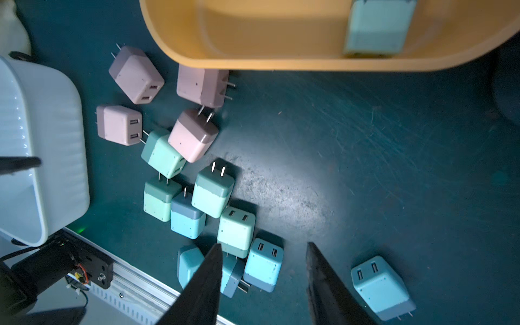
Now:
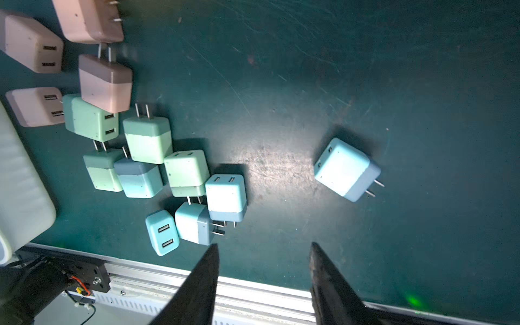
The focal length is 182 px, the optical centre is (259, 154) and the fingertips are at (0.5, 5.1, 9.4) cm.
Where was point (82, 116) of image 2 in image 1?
[161, 154]
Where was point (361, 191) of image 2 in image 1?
[393, 315]
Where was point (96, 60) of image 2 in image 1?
[195, 119]
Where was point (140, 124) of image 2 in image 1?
[213, 184]
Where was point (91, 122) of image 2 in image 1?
[167, 162]
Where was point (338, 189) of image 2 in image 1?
[373, 305]
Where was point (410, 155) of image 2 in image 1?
[441, 296]
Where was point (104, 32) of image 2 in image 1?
[213, 103]
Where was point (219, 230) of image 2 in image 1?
[244, 286]
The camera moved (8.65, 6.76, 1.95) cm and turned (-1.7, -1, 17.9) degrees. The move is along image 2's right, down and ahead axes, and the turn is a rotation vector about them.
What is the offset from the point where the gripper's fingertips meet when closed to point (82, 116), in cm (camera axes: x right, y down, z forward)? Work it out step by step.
Same point in image 1: (161, 154)
Lens distortion: small
Without the rotation = (161, 154) rotated by (1.7, 1, -17.9) degrees = (169, 178)
Parallax in x = 169 - 82 = 87 px
Pixels from centre = 169 - 259 = -90 px
Depth = (focal length × move right - pixels from centre × move ahead) / parallax = (182 × 8.65 - (-90) × 1.95) / 87 = (1574.3 - (-175.5)) / 87 = 1749.8 / 87 = 20.1 cm
Right of the camera ≈ -19.6 cm
Down from the camera ≈ -3.9 cm
From the fingertips = (right, down, depth) - fingertips = (-19.6, -3.9, 20.1) - (0.5, 5.1, 9.4) = (-20.1, -9.0, 10.7) cm
Would closing now pinch that exact spot? no
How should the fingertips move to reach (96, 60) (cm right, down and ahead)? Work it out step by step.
Same point in image 1: (195, 119)
Lens distortion: small
Without the rotation = (195, 119) rotated by (1.7, 1, -17.9) degrees = (190, 135)
Parallax in x = 190 - 96 = 94 px
Pixels from centre = 190 - 259 = -69 px
Depth = (focal length × move right - pixels from centre × move ahead) / parallax = (182 × 8.65 - (-69) × 1.95) / 94 = (1574.3 - (-134.55)) / 94 = 1708.85 / 94 = 18.2 cm
Right of the camera ≈ -16.4 cm
Down from the camera ≈ -8.7 cm
From the fingertips = (right, down, depth) - fingertips = (-16.4, -8.7, 18.2) - (0.5, 5.1, 9.4) = (-16.9, -13.8, 8.8) cm
Would closing now pinch that exact spot? no
